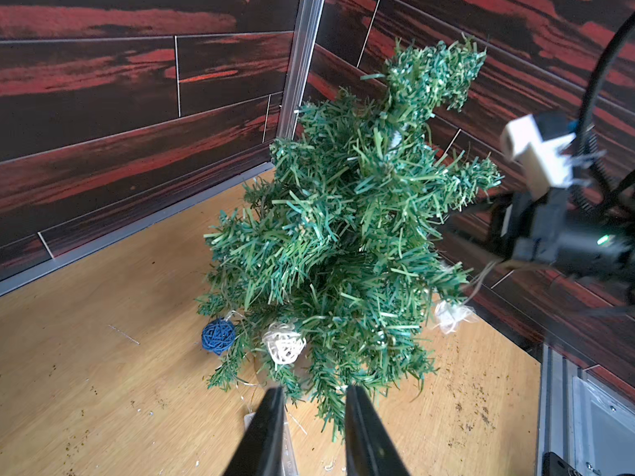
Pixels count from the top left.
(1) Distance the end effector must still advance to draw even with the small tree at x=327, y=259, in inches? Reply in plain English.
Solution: Around 4.4 inches to go.
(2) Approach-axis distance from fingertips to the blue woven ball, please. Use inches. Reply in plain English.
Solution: Roughly 5.2 inches.
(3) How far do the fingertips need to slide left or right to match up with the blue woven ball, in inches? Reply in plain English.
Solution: It's 3.3 inches to the left.
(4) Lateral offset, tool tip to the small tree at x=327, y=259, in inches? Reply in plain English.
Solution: I'd say 0.5 inches to the right.
